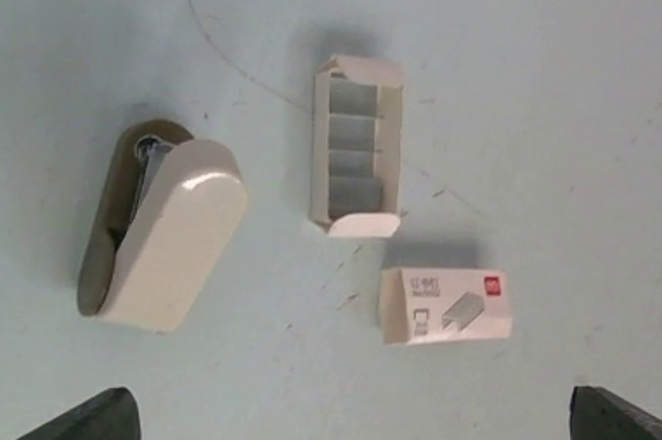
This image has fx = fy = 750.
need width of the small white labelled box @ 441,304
roughly 1.1 inches
